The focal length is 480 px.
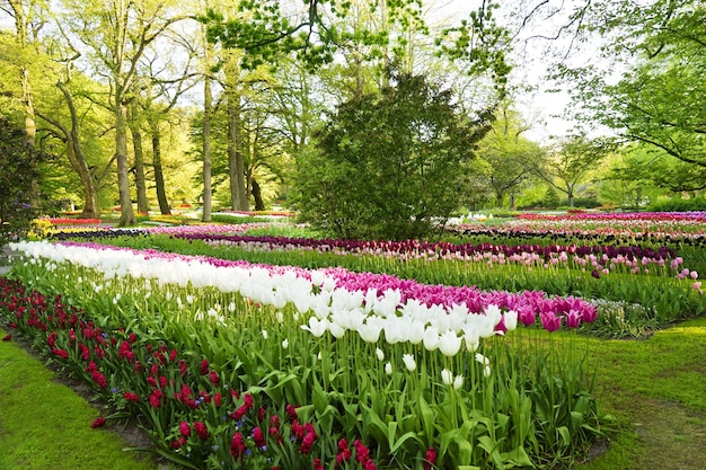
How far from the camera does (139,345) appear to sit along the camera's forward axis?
167 inches

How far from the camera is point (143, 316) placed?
4.73 metres

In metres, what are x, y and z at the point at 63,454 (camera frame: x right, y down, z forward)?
(-1.96, 1.49, 3.22)

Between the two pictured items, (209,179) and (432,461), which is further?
(209,179)

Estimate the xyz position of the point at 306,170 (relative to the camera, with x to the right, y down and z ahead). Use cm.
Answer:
(-150, -206, 1524)

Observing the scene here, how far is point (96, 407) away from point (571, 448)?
357cm

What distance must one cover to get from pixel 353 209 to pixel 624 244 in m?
6.21

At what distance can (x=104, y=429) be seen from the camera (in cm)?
350

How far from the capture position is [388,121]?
11.4 m

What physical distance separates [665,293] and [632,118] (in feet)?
32.4

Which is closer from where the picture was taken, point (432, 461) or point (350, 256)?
point (432, 461)

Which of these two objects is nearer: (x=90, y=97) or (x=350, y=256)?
(x=350, y=256)

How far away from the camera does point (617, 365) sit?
4141 mm

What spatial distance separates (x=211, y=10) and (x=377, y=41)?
2953mm

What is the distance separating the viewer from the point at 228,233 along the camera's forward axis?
16.6 metres

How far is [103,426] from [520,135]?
173ft

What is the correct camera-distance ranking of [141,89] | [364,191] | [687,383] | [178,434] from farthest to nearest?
1. [141,89]
2. [364,191]
3. [687,383]
4. [178,434]

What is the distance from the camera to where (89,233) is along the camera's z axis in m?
15.9

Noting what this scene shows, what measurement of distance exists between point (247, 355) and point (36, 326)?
3.52m

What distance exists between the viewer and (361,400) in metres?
2.74

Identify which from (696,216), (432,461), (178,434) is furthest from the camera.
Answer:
(696,216)

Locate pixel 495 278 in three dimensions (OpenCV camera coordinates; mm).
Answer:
(2044, 630, 6820)

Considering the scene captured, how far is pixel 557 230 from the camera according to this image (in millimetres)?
14891
